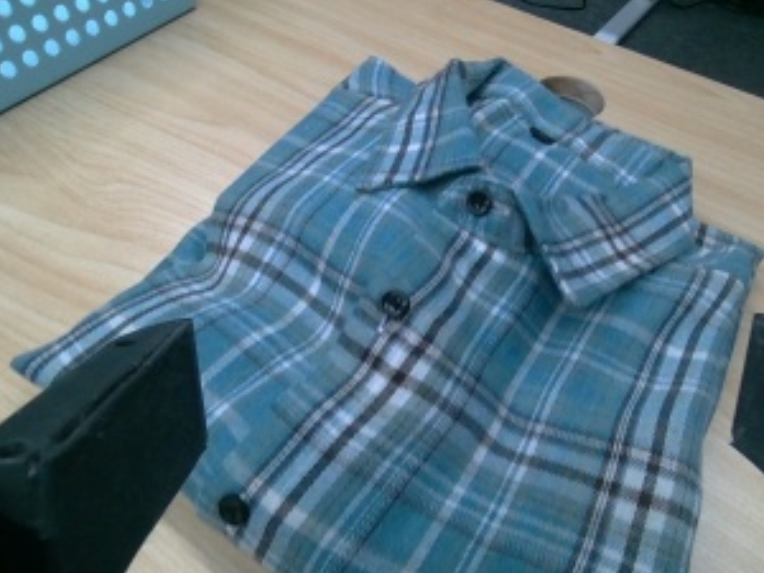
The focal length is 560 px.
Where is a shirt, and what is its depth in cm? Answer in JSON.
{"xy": [436, 360], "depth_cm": 20.4}
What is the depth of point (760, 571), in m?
0.210
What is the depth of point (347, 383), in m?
0.198
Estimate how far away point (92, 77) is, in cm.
36.6
